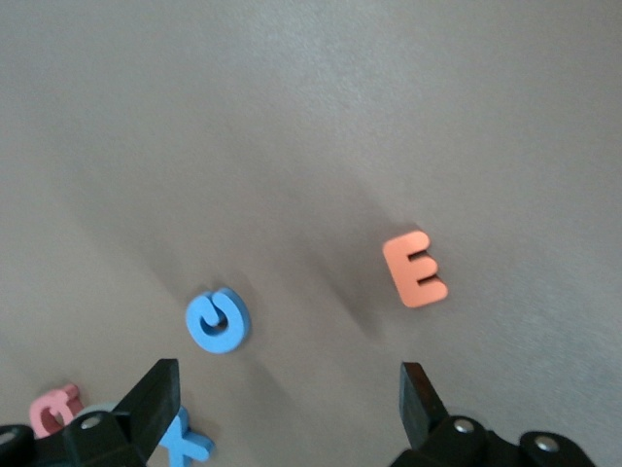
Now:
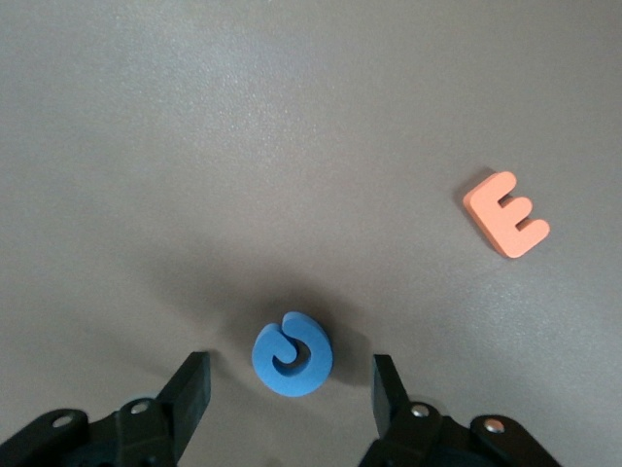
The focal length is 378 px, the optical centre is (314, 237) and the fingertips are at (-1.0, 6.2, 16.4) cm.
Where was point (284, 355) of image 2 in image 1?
[210, 318]
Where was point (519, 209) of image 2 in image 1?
[424, 268]
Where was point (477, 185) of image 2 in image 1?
[393, 237]
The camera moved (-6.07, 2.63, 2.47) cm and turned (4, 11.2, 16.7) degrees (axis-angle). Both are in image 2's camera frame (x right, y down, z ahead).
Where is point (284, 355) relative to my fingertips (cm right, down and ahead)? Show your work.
Same point in image 1: (210, 318)
Lens distortion: small
With the camera's turn undone = (210, 318) rotated by (-4, -11.2, -16.7) degrees = (158, 393)
Disparity in x = 158 - 284 = -126 px
Pixels from centre = 158 - 314 = -156 px
Depth = (focal length * move right - pixels from centre * move ahead) / disparity = (378 * (-6.07) - (-156) * 2.47) / (-126) = (-2294.46 - (-385.32)) / (-126) = -1909.14 / (-126) = 15.2 cm
Right of the camera = (x - centre x) * depth / focal length = (284 - 314) * 15.2 / 378 = -1.2 cm
Down from the camera = (y - centre y) * depth / focal length = (355 - 237) * 15.2 / 378 = 4.7 cm
Offset = (right, down, depth) - fingertips = (-1.2, 4.7, 15.2) - (-1.0, 6.2, 16.4) = (-0.2, -1.5, -1.2) cm
Between the fingers? maybe
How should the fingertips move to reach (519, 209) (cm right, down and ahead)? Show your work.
Same point in image 1: (424, 268)
Lens distortion: small
With the camera's turn undone = (424, 268) rotated by (-4, -11.2, -16.7) degrees = (356, 271)
Disparity in x = 356 - 519 = -163 px
Pixels from centre = 356 - 314 = 42 px
Depth = (focal length * move right - pixels from centre * move ahead) / disparity = (378 * (-6.07) - 42 * 2.47) / (-163) = (-2294.46 - 103.74) / (-163) = -2398.2 / (-163) = 14.7 cm
Right of the camera = (x - centre x) * depth / focal length = (519 - 314) * 14.7 / 378 = 8.0 cm
Down from the camera = (y - centre y) * depth / focal length = (209 - 237) * 14.7 / 378 = -1.1 cm
Offset = (right, down, depth) - fingertips = (8.0, -1.1, 14.7) - (-1.0, 6.2, 16.4) = (9.0, -7.3, -1.7) cm
Between the fingers? no
